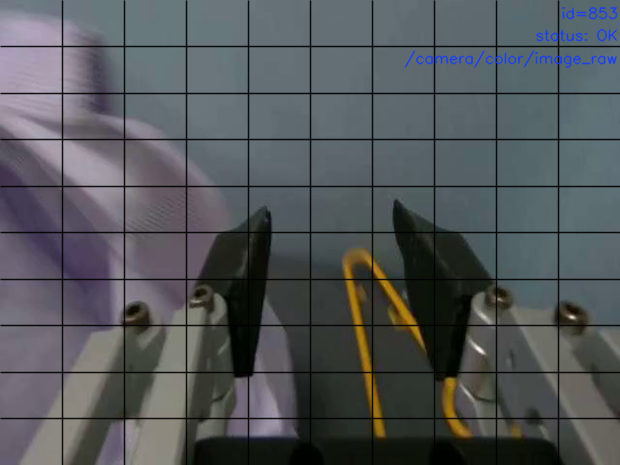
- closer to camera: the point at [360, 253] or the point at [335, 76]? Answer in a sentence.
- That's the point at [335, 76].
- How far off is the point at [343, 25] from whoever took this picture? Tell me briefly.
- Roughly 36.7 cm.
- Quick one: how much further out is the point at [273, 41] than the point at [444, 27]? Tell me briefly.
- Close to 5.6 cm.
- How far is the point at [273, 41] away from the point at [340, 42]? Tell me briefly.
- Best guess: 8.5 cm.
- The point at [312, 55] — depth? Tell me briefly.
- 39.2 cm from the camera.
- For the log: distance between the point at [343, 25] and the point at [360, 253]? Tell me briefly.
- ~26.2 cm
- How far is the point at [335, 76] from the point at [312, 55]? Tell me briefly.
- Best guess: 3.5 cm.
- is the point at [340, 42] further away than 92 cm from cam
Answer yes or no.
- no
